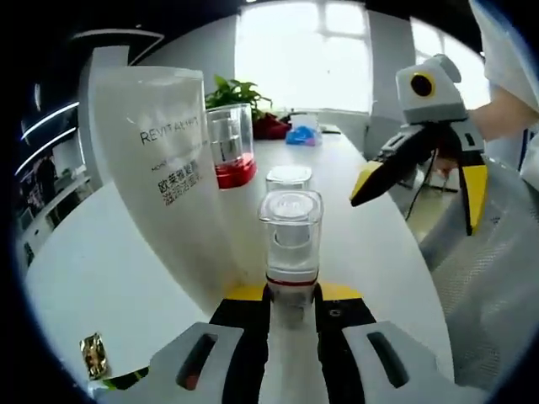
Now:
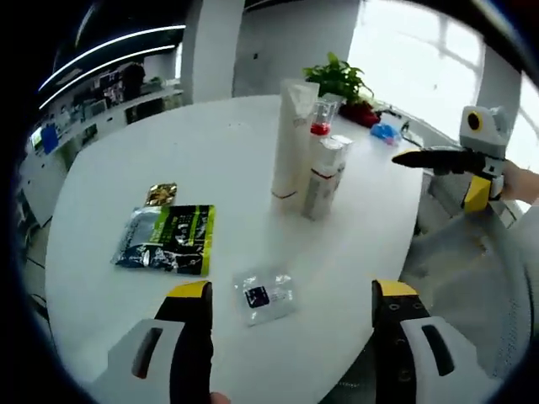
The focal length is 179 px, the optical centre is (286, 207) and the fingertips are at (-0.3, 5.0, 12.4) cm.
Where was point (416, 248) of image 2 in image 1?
[429, 255]
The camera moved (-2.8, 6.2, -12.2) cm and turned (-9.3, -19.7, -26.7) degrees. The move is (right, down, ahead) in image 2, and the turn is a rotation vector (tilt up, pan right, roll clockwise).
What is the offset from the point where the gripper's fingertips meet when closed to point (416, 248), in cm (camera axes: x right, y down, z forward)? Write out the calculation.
Match in image 1: (429, 255)
Lens distortion: significant, but it mostly cancels in the depth
Corrected for the turn = (429, 255) rotated by (9.3, 19.7, 26.7) degrees = (502, 332)
Disparity in x = 502 - 416 = 86 px
Pixels from centre = 502 - 286 = 216 px
Depth = (focal length * move right - pixels from centre * move ahead) / disparity = (179 * (-2.8) - 216 * (-12.2)) / 86 = (-501.2 - (-2635.2)) / 86 = 2134 / 86 = 24.8 cm
Right of the camera ~ 23.0 cm
Down from the camera ~ 7.3 cm
From the fingertips = (right, down, depth) - fingertips = (23.0, 7.3, 24.8) - (-0.3, 5.0, 12.4) = (23.3, 2.3, 12.4) cm
Between the fingers? no
